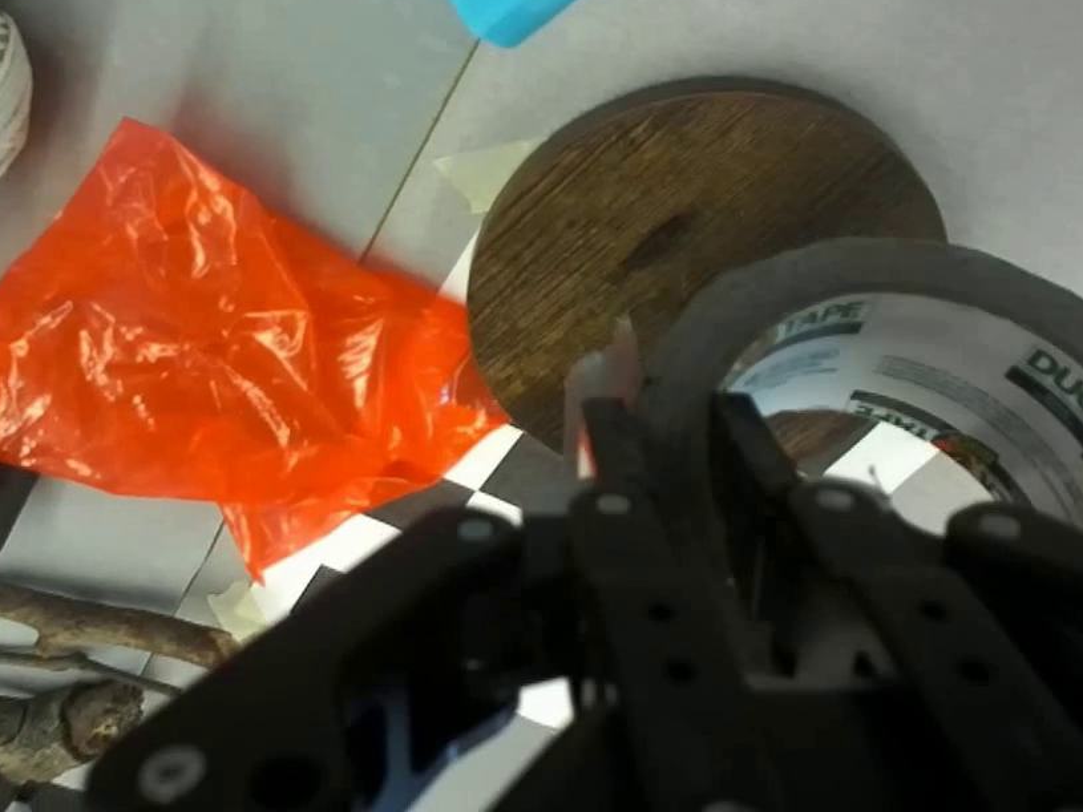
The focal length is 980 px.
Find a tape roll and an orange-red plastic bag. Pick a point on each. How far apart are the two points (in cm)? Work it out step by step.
Tape roll: pixel (912, 335), depth ≈ 19.5 cm
Orange-red plastic bag: pixel (186, 358), depth ≈ 36.0 cm
Gap in the image plane ≈ 19.5 cm
Depth gap = 36.0 - 19.5 = 16.5 cm
Total distance = √(gap in the image plane² + depth gap²) = √(19.5² + 16.5²) = 25.5 cm
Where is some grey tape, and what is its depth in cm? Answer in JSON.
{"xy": [841, 269], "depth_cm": 18.9}
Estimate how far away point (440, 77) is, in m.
0.315
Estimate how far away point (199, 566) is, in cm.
46.5
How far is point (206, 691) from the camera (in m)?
0.093
